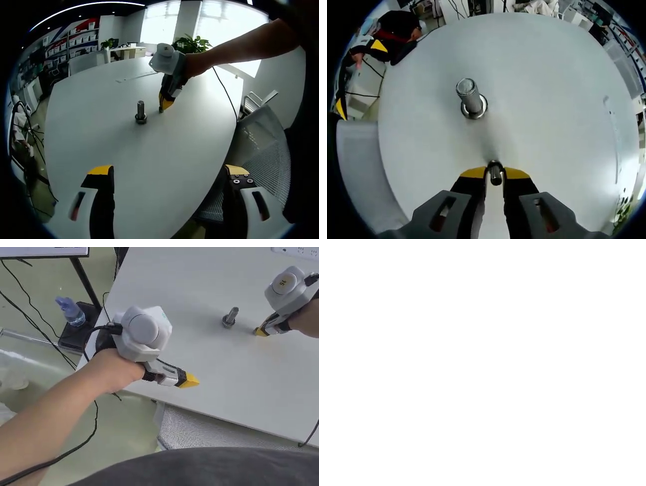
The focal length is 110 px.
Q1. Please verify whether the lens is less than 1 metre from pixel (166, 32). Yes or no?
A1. no

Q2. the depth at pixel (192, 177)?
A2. approximately 0.213 metres

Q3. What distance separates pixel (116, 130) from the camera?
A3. approximately 0.282 metres

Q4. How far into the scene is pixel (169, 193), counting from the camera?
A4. approximately 0.182 metres

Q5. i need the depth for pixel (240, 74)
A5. approximately 1.895 metres

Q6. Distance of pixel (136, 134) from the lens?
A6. approximately 0.284 metres

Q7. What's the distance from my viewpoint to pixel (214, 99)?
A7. approximately 0.521 metres

